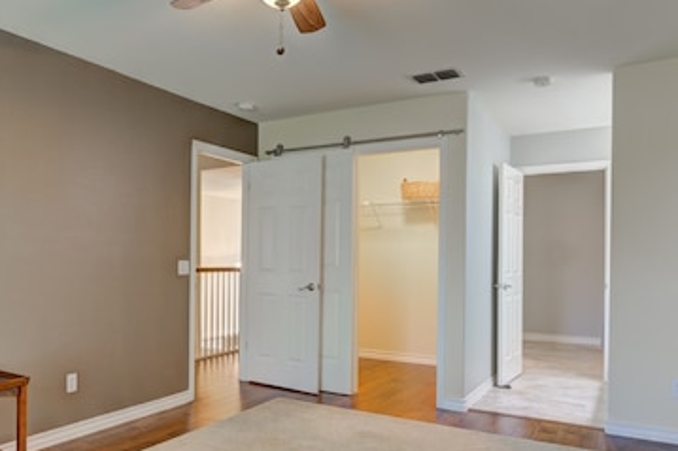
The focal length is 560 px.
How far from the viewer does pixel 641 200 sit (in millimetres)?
4006

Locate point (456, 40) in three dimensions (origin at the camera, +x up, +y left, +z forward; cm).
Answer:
(112, -69, 358)

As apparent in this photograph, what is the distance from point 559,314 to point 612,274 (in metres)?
4.72

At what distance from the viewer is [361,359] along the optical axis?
674 centimetres

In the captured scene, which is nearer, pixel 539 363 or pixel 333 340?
pixel 333 340

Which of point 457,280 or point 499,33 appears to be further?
point 457,280

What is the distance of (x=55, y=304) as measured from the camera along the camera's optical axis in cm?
347

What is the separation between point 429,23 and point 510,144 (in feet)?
10.4

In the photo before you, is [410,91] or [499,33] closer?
[499,33]

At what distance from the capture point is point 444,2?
3.06 m

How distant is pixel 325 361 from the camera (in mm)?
5047

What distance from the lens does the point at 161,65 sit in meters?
3.86

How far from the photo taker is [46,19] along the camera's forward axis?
310 cm

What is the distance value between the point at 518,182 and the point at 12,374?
189 inches

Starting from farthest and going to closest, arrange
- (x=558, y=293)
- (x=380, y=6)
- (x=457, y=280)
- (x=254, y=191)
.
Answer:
(x=558, y=293), (x=254, y=191), (x=457, y=280), (x=380, y=6)

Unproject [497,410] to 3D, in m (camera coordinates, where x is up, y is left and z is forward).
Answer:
(-1.50, -1.26, 4.56)

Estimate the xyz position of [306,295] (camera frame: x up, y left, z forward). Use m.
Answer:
(-0.64, 0.31, 5.04)

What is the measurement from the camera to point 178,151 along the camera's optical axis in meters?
4.54

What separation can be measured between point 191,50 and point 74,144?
101 cm

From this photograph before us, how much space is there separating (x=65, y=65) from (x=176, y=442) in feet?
8.47

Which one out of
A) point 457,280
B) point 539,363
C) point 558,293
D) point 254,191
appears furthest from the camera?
point 558,293

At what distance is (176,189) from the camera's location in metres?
4.50

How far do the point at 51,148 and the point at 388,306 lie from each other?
444cm
